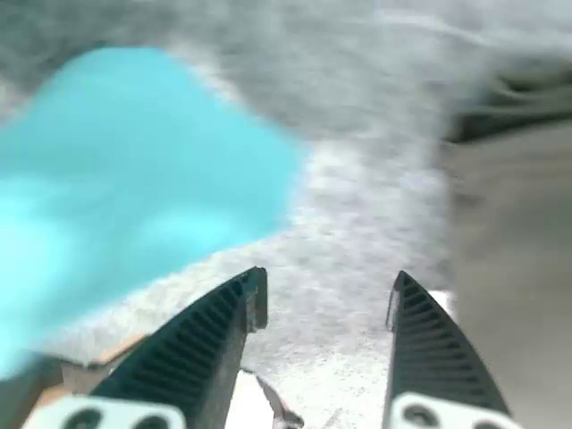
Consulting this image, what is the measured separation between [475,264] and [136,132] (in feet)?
0.430

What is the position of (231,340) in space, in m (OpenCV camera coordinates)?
(-0.016, 0.032, 0.102)

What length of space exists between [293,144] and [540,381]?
0.401 feet

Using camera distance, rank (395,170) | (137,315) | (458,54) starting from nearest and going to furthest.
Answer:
1. (458,54)
2. (395,170)
3. (137,315)

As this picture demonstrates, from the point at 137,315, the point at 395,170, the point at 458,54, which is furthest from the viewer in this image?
the point at 137,315

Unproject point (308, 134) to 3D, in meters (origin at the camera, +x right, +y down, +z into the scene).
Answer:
(0.005, -0.029, 0.144)

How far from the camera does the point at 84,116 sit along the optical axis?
0.143 meters

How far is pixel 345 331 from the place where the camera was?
21.1 centimetres

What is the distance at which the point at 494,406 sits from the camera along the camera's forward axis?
3.08 inches

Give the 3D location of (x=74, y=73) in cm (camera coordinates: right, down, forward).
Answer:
(-7.5, -4.8, 13.7)

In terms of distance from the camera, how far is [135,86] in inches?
5.43

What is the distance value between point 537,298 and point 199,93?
134 mm

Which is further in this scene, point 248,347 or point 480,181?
point 248,347

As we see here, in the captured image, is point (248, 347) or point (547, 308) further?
point (248, 347)

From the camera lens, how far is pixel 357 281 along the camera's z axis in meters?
0.187

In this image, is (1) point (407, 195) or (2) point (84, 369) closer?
(1) point (407, 195)

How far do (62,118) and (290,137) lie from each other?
0.264ft

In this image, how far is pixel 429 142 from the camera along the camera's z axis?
0.141 meters

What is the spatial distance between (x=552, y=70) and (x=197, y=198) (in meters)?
0.128

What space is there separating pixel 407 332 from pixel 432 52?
0.083 m

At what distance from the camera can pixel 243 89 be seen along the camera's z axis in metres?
0.136

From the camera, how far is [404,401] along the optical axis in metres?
0.075

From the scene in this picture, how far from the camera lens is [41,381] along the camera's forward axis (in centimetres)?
26.2
